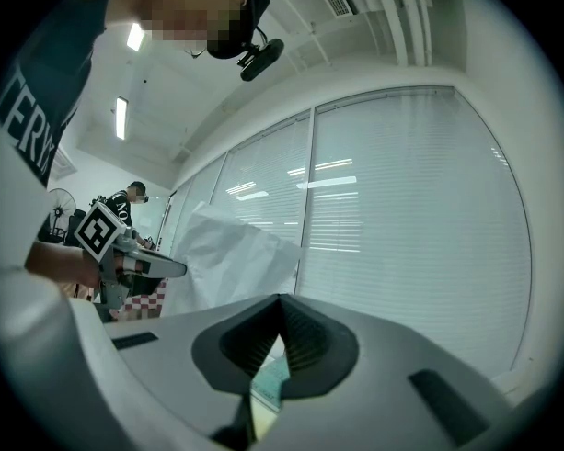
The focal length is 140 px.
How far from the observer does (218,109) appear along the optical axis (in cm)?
183.8

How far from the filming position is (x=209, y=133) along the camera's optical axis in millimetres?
2357

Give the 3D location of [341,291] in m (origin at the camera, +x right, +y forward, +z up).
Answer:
(0.239, 0.501, -0.265)

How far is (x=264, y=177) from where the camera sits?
3.161 feet

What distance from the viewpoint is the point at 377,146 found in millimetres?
549

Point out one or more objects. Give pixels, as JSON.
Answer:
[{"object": "sheet", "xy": [230, 257]}]

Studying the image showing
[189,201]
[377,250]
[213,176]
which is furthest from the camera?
[189,201]

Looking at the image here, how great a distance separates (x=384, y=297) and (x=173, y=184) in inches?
189.93

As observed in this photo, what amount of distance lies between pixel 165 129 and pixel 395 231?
4103mm

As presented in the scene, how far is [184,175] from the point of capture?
105.61 inches

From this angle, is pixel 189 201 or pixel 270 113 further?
pixel 189 201

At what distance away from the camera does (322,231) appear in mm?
619

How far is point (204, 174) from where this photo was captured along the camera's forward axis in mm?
1869

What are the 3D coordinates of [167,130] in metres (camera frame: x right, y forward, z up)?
(-2.541, 2.208, 2.116)

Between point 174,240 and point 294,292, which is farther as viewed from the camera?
point 174,240

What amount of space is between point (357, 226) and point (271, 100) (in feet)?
5.570

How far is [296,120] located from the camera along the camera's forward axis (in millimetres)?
937

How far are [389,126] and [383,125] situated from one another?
35 mm
